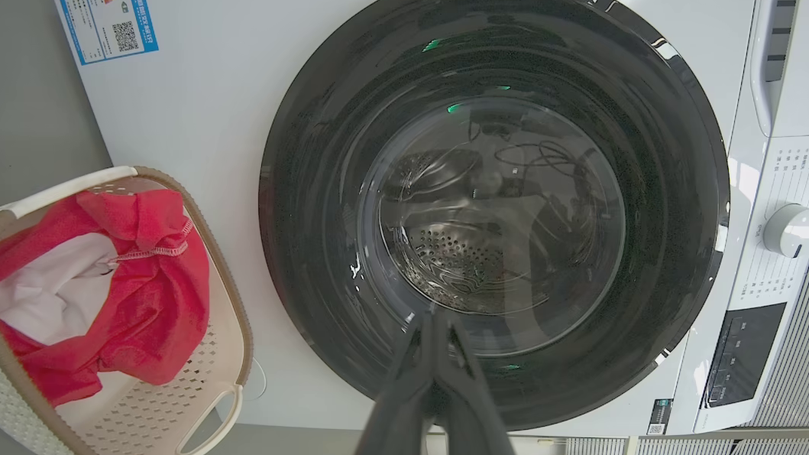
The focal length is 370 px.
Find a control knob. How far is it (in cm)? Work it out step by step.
Location: (793, 229)
Edges: (783, 255), (801, 205)
Span in pixels = √((801 − 783)² + (255 − 205)²) = 53 px
Physical span ≈ 5.1 cm
Distance = focal length × physical span / span in pixels = 370 × 5.1 / 53 = 35.6 cm
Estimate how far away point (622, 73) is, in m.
0.300
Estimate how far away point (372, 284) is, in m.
0.436
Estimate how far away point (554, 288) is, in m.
0.423
